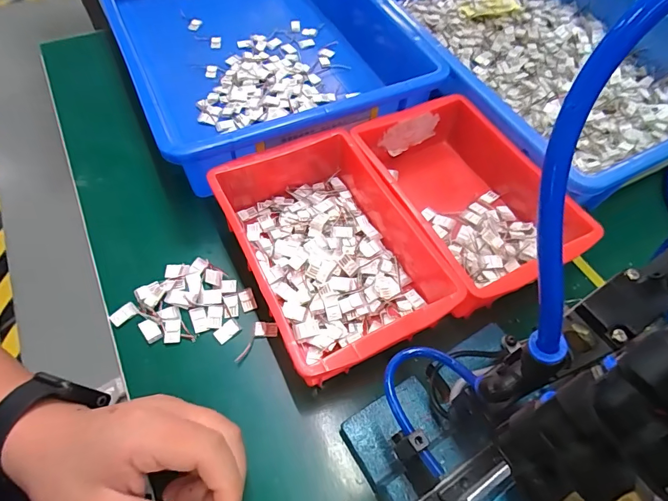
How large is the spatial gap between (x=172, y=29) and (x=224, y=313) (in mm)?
376

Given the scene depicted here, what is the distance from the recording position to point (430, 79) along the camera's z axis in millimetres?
387

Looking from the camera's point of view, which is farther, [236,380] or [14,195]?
[14,195]

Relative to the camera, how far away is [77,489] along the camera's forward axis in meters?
0.21

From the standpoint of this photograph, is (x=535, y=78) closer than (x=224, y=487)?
No

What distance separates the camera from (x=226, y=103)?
1.443 ft

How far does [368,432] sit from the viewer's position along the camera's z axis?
0.28m

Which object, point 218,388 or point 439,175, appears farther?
point 439,175

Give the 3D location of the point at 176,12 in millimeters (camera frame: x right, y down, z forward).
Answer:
(-191, -290, 497)

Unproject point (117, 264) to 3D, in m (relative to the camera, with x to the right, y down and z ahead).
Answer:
(-0.185, 0.012, 0.348)

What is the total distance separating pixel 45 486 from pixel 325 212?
26.4 centimetres

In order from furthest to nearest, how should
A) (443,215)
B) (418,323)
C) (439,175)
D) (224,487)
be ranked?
(439,175) > (443,215) > (418,323) > (224,487)

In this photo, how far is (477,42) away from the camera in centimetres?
50.6

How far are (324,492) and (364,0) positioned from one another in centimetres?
53.0

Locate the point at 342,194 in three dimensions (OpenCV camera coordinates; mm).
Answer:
(9, -54, 390)

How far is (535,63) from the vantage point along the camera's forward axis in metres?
0.48

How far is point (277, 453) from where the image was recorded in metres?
0.28

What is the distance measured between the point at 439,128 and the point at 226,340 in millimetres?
300

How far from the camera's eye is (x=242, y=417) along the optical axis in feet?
0.96

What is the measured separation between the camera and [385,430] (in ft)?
0.92

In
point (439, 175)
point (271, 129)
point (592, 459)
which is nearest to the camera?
point (592, 459)

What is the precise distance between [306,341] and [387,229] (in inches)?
4.90

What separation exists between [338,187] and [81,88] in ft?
1.05
